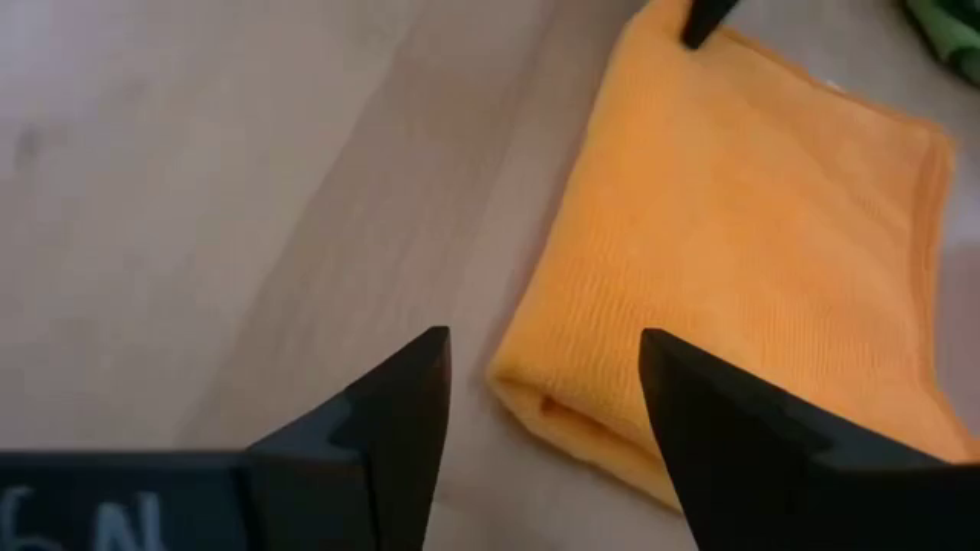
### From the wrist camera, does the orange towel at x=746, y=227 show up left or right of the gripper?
right

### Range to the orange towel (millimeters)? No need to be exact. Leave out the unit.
177

